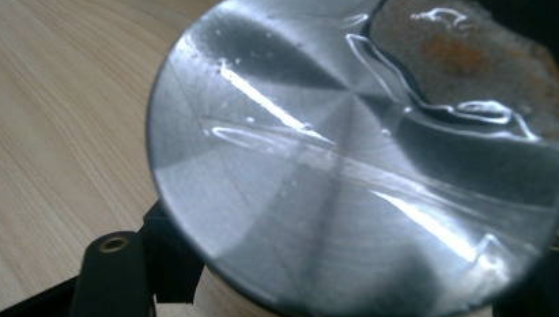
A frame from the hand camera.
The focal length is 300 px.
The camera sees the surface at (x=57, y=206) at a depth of 17.4 cm.
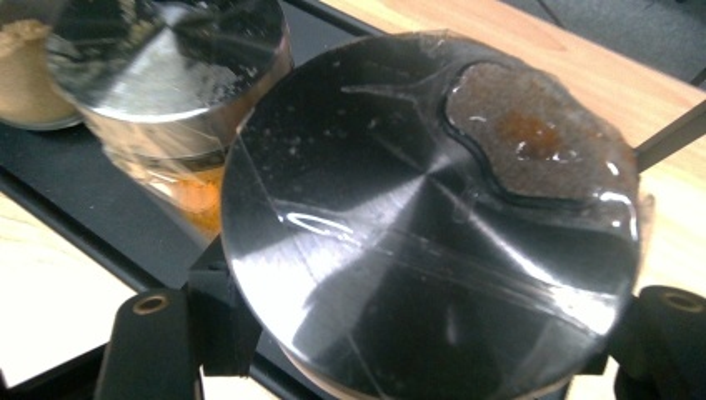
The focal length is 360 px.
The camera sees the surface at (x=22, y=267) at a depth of 22.3 cm.
